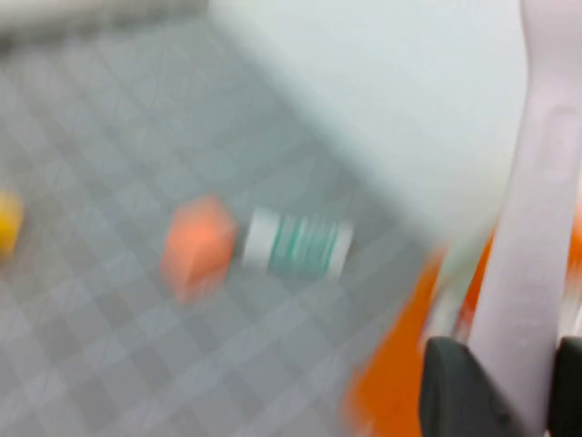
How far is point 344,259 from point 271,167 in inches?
4.42

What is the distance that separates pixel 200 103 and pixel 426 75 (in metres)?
0.21

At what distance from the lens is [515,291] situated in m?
0.12

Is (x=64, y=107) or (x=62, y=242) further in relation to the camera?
(x=64, y=107)

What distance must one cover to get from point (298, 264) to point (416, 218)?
0.455ft

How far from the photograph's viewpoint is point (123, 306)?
38.8 centimetres

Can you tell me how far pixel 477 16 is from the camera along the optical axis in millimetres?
415

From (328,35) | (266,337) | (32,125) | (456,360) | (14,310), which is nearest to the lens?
(456,360)

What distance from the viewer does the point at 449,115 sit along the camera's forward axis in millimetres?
463

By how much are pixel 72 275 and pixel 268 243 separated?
0.486ft

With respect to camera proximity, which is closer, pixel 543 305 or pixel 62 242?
pixel 543 305

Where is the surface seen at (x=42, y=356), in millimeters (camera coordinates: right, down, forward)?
(-156, 80, 352)

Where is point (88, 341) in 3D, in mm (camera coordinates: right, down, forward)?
(-132, 73, 366)

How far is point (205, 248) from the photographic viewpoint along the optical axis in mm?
394

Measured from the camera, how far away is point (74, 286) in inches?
15.26

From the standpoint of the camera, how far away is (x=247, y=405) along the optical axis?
368 millimetres

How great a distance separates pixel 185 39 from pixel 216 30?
44mm

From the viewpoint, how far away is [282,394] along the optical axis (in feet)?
1.25

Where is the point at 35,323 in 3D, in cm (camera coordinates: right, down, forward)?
(-16.6, 6.1, 36.4)

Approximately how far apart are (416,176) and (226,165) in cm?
17.4

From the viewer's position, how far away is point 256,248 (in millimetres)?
446

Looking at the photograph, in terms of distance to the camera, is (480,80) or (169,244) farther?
(480,80)

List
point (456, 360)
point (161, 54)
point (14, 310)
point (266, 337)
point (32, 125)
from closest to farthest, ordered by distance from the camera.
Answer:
point (456, 360)
point (14, 310)
point (266, 337)
point (32, 125)
point (161, 54)
